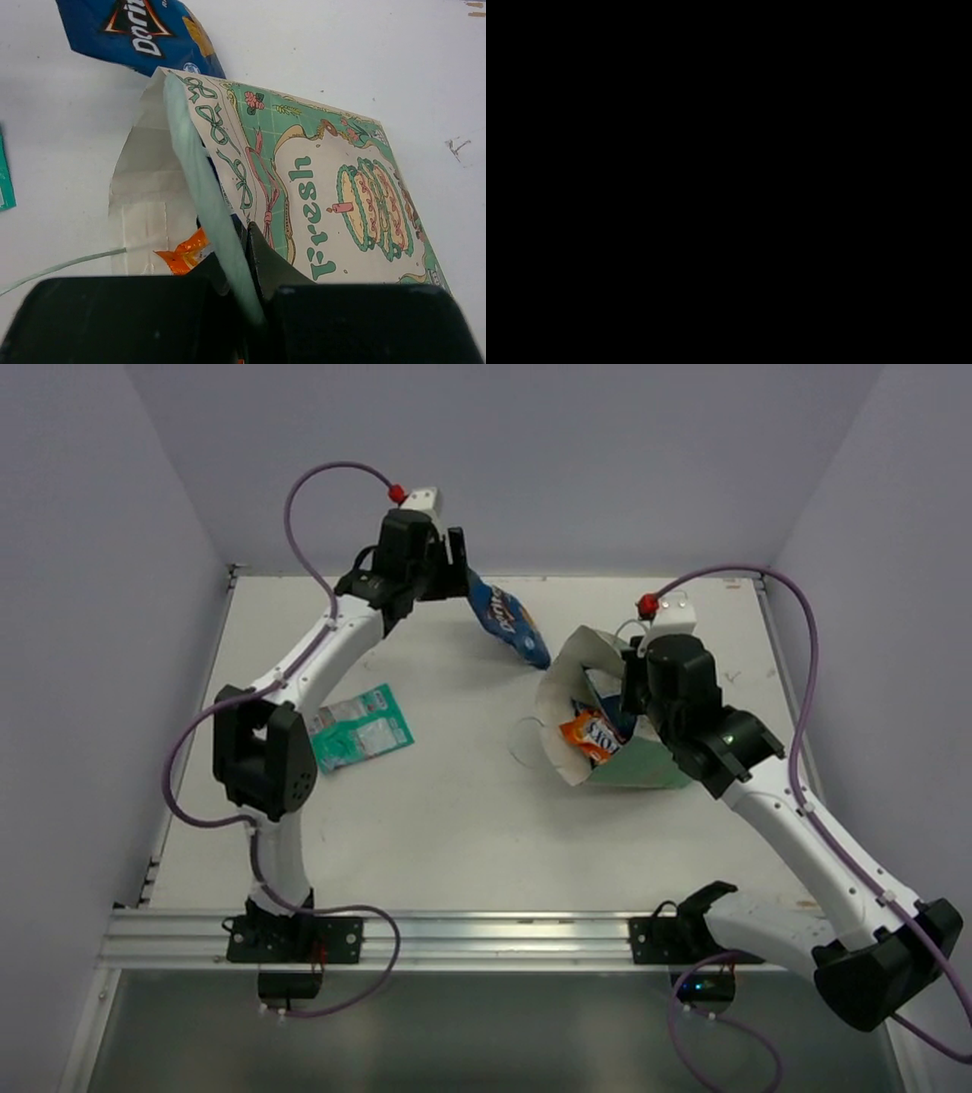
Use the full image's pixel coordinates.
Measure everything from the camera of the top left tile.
How far are the printed panel located at x=342, y=197 and the surface at x=241, y=160 from each other? Give it in centimeters. No need to be exact.

10 cm

Check: the surface at x=419, y=291 nearer than 7.8 cm to camera? Answer yes or no.

yes

How much more distant from the viewpoint is the surface at x=326, y=59 than the printed panel located at x=342, y=197? Give it in centimeters. No need to be exact.

23 cm

